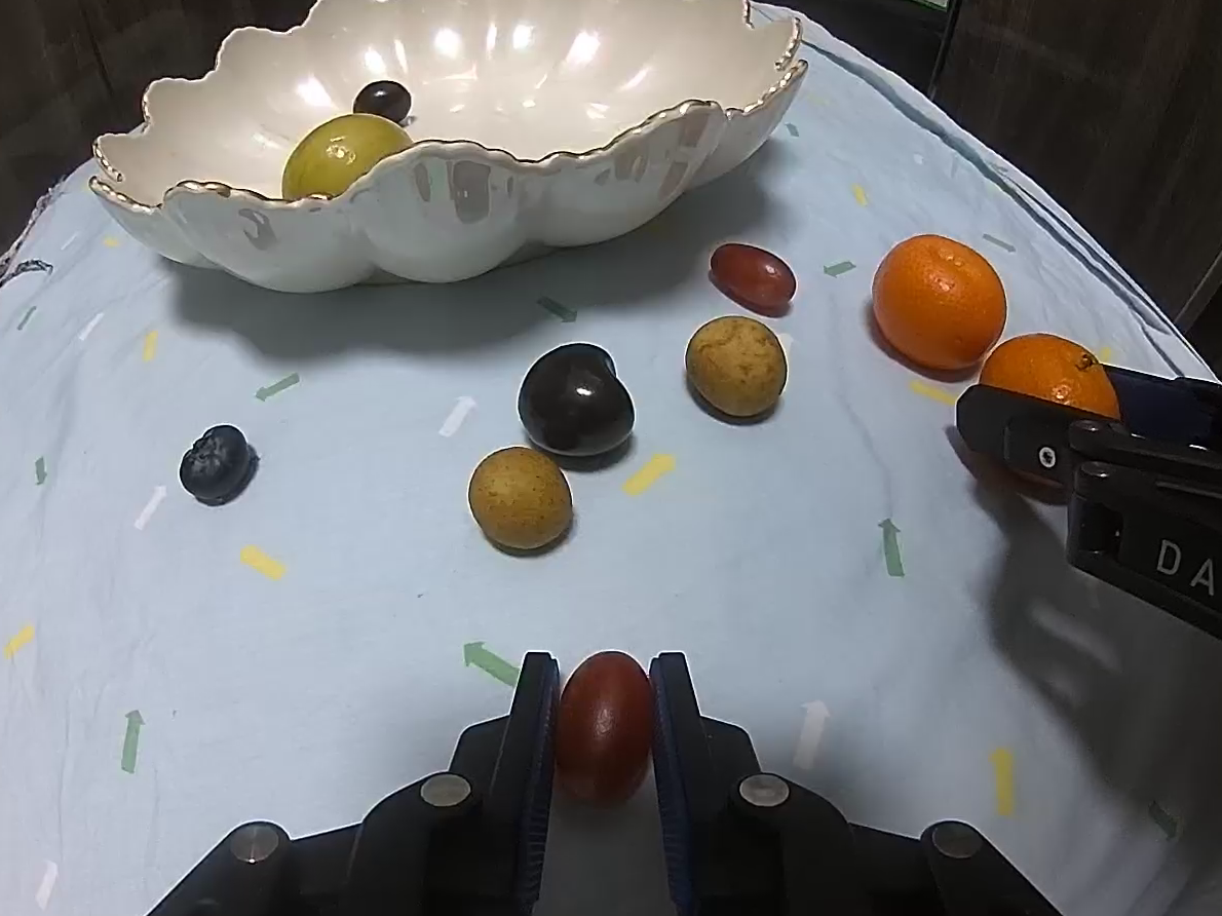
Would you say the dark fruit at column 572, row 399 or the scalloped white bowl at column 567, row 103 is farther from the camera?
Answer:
The scalloped white bowl is the more distant one.
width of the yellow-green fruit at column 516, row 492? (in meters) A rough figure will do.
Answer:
I'd say 0.02 meters.
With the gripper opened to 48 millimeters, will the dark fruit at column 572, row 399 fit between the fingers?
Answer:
yes
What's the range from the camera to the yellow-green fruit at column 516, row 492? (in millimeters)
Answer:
About 133 millimeters from the camera.
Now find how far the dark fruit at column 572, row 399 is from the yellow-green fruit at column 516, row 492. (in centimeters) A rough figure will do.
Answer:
It's about 3 centimeters.
